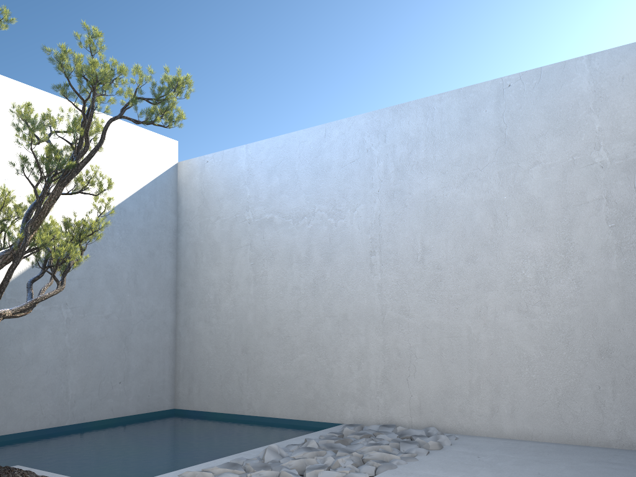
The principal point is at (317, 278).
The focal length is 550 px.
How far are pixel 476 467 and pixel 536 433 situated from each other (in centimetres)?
98

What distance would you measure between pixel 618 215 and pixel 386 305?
1.85m

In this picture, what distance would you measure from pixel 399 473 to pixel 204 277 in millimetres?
3445

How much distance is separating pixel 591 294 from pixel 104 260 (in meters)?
4.29

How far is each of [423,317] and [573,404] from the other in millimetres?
1258

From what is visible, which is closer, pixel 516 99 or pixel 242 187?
pixel 516 99

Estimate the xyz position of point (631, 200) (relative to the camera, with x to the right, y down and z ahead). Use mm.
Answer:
(2124, -528, 3716)

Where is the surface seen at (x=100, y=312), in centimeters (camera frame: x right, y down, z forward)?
(-209, 33, 529)

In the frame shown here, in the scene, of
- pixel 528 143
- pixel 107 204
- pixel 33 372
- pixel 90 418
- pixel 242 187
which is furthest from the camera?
pixel 242 187

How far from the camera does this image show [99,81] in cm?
306

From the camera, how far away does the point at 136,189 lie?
5744 millimetres

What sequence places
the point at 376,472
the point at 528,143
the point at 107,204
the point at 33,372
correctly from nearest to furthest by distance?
the point at 376,472, the point at 107,204, the point at 528,143, the point at 33,372

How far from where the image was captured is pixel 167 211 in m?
6.08

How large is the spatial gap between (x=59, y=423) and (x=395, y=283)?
3.21 meters

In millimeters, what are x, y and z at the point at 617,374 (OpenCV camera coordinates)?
(2005, 643, 3683)

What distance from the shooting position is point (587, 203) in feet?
12.7

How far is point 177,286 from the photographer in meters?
6.09

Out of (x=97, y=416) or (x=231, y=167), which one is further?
(x=231, y=167)

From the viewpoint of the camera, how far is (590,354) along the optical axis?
149 inches

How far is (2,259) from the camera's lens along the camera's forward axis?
2838 mm

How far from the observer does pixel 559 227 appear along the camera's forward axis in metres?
3.96

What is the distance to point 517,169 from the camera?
415cm

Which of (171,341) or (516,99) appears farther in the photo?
(171,341)
